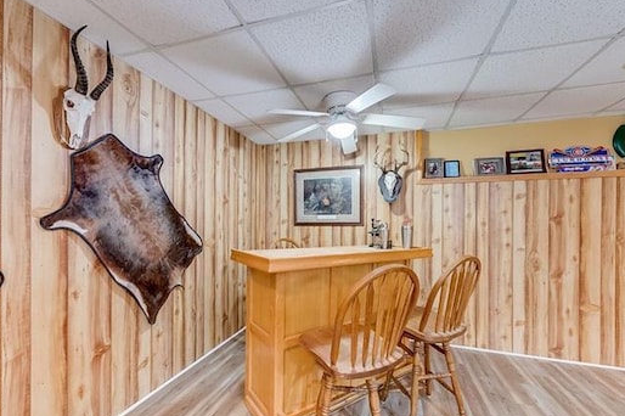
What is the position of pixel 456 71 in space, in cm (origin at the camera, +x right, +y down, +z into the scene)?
(101, -96, 221)

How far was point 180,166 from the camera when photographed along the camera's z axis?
8.39 ft

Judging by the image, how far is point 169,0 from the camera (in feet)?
4.92

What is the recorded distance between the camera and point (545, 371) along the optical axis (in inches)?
106

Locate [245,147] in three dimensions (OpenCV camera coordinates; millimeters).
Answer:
(-834, -725, 3719)

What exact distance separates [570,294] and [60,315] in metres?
4.12

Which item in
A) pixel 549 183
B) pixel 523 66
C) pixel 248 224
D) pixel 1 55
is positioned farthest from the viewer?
pixel 248 224

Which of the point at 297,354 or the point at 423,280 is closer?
the point at 297,354

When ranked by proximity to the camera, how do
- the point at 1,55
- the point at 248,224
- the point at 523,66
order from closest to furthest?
the point at 1,55, the point at 523,66, the point at 248,224

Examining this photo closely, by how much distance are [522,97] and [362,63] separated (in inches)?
62.2

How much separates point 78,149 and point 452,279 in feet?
7.54

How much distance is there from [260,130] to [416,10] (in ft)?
7.20

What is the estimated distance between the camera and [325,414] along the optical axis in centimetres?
147

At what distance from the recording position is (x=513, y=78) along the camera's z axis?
92.0 inches

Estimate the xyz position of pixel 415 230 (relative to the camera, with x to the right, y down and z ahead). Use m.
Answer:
(1.17, 0.27, 3.46)

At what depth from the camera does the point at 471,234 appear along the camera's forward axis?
3.28 metres

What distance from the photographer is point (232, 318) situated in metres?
3.31

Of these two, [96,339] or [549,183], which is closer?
[96,339]

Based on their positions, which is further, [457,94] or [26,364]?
[457,94]

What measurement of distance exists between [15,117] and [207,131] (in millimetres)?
1604

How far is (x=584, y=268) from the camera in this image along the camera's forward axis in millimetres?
2927

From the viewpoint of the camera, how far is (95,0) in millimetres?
1498

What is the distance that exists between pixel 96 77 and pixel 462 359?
12.4ft
